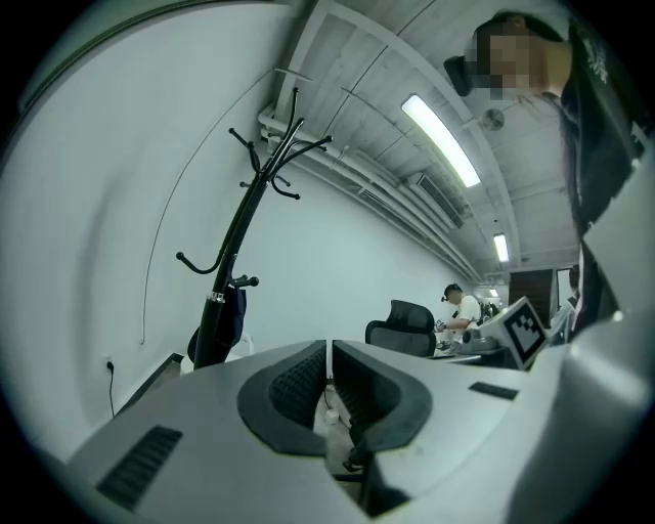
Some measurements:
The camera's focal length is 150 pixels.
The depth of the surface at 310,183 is 1869 millimeters.
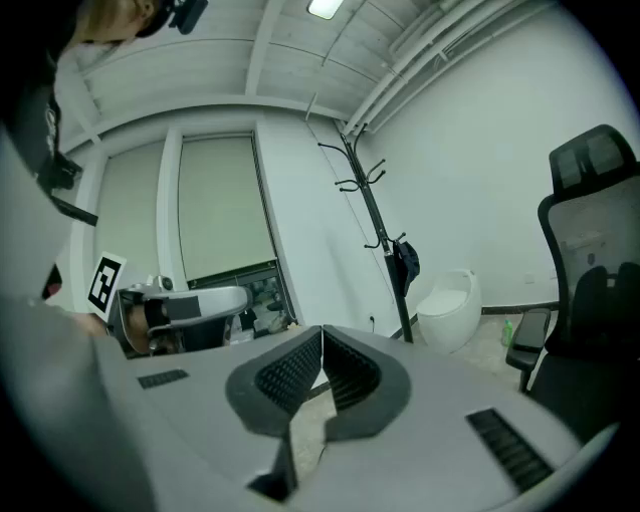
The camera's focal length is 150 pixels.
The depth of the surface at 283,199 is 1202 millimeters.
